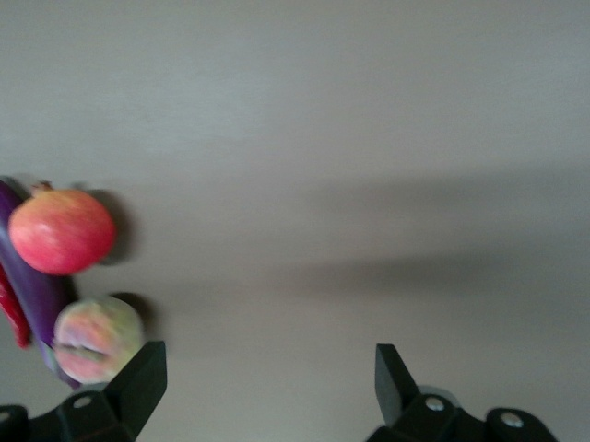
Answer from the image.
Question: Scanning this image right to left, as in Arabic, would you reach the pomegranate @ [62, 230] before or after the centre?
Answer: After

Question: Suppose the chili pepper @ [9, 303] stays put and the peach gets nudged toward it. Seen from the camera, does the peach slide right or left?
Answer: Left

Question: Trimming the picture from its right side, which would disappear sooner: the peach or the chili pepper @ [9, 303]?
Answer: The peach

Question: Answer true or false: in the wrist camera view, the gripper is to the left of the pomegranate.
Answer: False

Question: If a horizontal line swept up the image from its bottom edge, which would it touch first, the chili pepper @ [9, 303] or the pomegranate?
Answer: The chili pepper

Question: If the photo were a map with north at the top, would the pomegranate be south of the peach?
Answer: No

